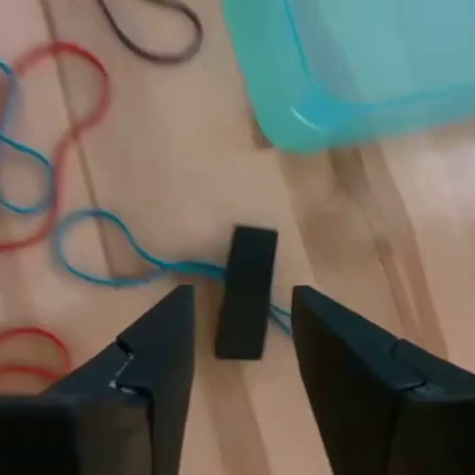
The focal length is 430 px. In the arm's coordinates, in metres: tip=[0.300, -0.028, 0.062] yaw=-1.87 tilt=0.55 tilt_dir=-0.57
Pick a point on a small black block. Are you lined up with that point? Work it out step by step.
Small black block: pixel (246, 310)
Where the gripper would land: (208, 308)
Gap right in the image ≈ 0.015 m
Gap up in the image ≈ -0.001 m
Image right, in the arm's axes = (cos(yaw), sin(yaw)) = (cos(-1.87), sin(-1.87)) = (-0.295, -0.956)
Image up, in the arm's axes = (-sin(yaw), cos(yaw)) = (0.956, -0.295)
Move = gap right × image right + gap up × image up = 0.015 × (-0.295, -0.956) + (-0.001) × (0.956, -0.295) = (-0.005, -0.014) m
Target = tip + move = (0.300, -0.028) + (-0.005, -0.014) = (0.295, -0.042) m
Distance to move = √((-0.005)² + (-0.014)²) = 0.015 m
Lined up (within 0.02 m)? 0.015 < 0.02, so yes
